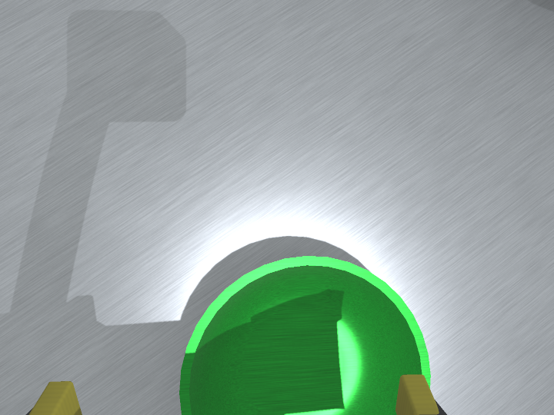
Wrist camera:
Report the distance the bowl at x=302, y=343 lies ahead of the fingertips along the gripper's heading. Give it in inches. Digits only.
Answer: 1.6
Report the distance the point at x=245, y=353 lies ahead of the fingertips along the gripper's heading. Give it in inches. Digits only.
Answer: 1.5
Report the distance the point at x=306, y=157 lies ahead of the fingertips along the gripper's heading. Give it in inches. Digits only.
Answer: 3.0
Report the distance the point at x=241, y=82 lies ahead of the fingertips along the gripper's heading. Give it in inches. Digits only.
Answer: 3.4
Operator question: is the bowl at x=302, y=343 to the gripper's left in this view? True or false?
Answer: False
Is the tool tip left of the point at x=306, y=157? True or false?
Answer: True
